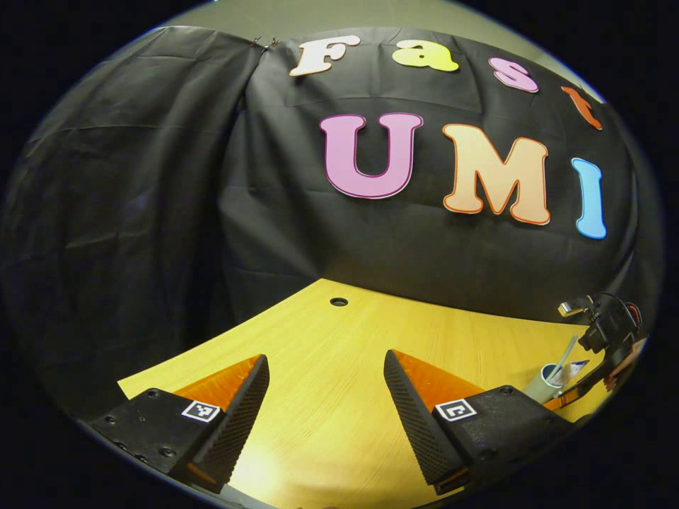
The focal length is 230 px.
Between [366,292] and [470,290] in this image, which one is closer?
[470,290]

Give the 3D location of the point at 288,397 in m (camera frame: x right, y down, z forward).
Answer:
(-0.078, 0.260, 0.288)

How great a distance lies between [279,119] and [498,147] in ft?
2.372

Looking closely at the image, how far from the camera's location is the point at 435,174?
56.2 centimetres

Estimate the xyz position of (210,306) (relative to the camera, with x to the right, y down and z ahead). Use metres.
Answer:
(-0.520, 0.237, 0.787)

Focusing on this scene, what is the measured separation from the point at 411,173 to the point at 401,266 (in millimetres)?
320

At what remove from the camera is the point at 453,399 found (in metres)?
0.077

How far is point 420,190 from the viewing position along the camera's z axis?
59.1 cm

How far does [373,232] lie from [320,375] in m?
0.479

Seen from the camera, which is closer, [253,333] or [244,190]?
[253,333]

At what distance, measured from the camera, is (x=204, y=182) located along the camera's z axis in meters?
0.681

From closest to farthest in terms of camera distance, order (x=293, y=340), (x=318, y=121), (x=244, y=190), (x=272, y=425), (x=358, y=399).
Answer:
(x=272, y=425) → (x=358, y=399) → (x=293, y=340) → (x=318, y=121) → (x=244, y=190)

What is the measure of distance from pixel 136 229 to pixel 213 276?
0.386 m

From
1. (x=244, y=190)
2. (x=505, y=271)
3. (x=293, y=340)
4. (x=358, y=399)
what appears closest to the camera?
(x=358, y=399)

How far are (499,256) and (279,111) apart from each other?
3.001 ft

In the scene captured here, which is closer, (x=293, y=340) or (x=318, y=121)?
(x=293, y=340)

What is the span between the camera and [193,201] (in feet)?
2.159

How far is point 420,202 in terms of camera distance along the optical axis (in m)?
0.602

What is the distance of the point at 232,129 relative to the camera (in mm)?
714

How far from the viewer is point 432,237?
619 millimetres

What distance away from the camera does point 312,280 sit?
79.5cm

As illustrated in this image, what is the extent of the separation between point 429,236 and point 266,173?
596 millimetres

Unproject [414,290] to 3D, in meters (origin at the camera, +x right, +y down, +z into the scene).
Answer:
(0.240, 0.131, 0.688)
